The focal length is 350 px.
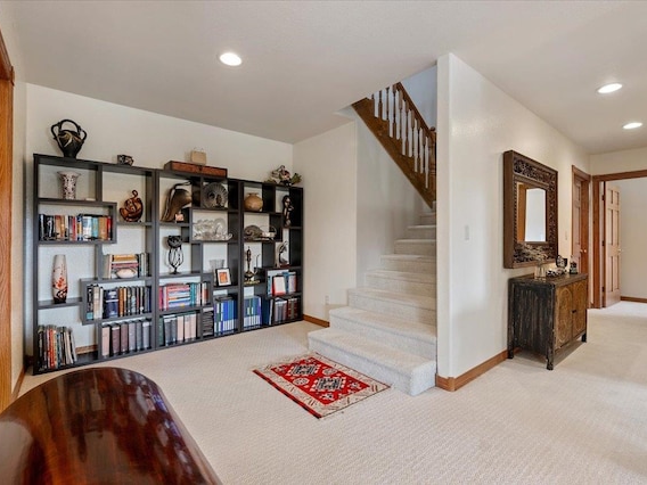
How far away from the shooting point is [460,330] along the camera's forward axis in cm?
264

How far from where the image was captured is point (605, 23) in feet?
6.98

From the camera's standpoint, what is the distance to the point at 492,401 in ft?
7.76

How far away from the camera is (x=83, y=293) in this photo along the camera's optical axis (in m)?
3.09

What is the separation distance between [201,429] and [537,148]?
3983mm

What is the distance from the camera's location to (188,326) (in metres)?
3.69

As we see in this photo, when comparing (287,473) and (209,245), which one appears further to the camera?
(209,245)

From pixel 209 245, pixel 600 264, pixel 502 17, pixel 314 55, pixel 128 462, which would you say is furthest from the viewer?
pixel 600 264

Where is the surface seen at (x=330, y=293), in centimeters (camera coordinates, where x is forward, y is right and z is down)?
(428, 9, 61)

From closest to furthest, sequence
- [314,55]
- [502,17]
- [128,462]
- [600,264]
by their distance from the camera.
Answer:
1. [128,462]
2. [502,17]
3. [314,55]
4. [600,264]

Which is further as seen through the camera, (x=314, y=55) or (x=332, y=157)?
(x=332, y=157)

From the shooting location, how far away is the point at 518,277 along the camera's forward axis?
3402mm

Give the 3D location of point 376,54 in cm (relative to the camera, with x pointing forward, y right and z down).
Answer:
(250, 38, -134)

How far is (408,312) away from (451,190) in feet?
4.09

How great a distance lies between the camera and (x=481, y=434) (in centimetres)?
196

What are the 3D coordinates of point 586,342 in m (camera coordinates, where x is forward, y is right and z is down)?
(3.70, 2.79, 1.06)

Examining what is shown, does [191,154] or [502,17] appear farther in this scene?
[191,154]

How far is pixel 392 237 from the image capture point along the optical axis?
449 centimetres

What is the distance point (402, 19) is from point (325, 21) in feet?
1.52

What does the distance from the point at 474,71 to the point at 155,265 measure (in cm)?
328

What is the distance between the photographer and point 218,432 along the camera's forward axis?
2.03m

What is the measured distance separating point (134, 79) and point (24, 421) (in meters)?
2.84

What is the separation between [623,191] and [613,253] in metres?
1.27
